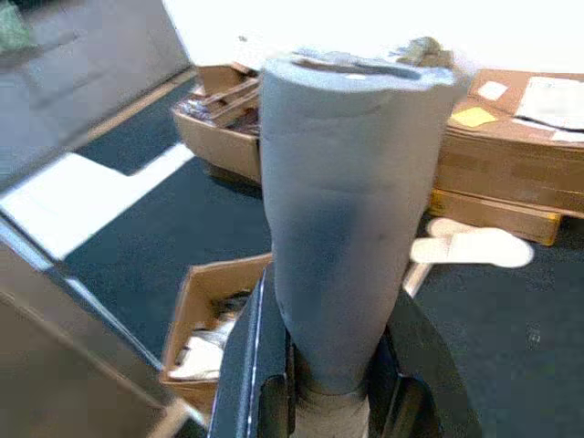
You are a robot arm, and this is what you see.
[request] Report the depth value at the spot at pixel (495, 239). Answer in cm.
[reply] About 100.4 centimetres
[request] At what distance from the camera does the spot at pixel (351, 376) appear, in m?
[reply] About 0.073 metres
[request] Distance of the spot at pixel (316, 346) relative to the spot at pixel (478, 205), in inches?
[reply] About 42.6 inches
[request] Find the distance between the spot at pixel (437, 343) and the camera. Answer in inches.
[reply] About 2.9 inches
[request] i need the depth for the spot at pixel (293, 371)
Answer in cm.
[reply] About 7.0 centimetres
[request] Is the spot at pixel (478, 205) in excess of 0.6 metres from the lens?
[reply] Yes
